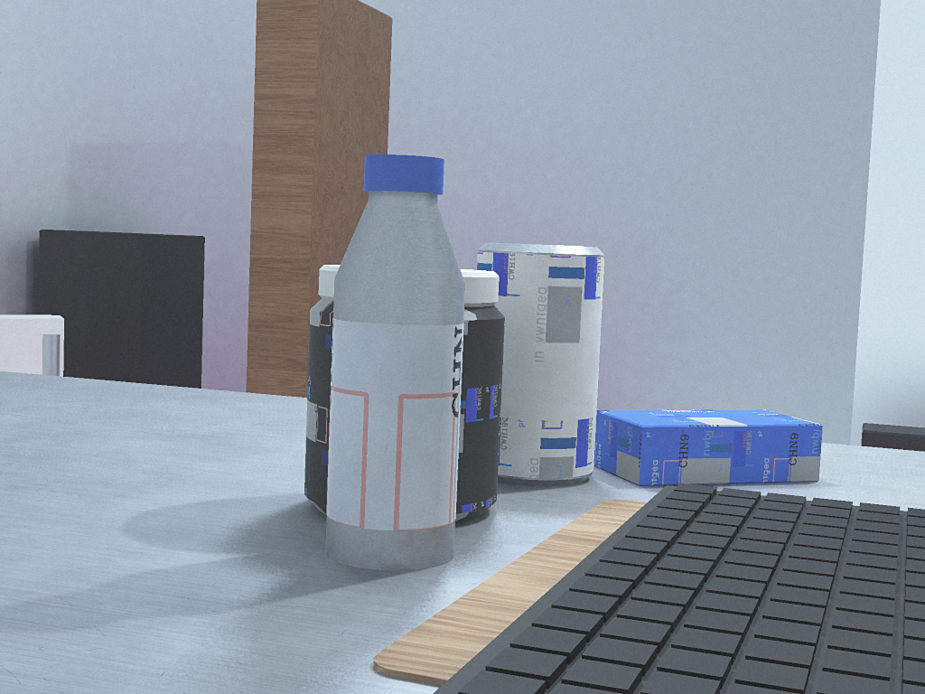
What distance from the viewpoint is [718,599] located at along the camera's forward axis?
0.361 m

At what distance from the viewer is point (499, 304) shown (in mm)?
614

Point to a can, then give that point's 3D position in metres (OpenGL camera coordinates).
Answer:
(547, 360), at (0.043, -0.007, -0.609)

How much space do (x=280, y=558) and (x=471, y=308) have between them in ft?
0.444

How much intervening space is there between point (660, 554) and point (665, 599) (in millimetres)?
60

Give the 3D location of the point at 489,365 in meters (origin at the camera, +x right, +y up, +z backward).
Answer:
(0.012, -0.008, -0.526)

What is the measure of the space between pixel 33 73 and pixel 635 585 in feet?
11.761

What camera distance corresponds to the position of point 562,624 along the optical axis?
33.0 centimetres

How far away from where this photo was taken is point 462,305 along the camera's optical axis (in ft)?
1.507

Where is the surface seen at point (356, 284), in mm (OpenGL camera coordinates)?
(-39, 23, -444)

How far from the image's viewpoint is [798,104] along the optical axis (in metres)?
5.468

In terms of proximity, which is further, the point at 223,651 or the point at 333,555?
the point at 333,555

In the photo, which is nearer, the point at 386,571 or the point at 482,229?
the point at 386,571

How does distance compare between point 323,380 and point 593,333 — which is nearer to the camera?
point 323,380

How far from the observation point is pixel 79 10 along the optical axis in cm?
365.3

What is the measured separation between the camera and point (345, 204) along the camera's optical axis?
2.331 metres

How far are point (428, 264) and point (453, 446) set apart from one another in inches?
2.75

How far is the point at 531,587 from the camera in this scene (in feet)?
1.398

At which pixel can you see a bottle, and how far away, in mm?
(396, 376), 442 mm
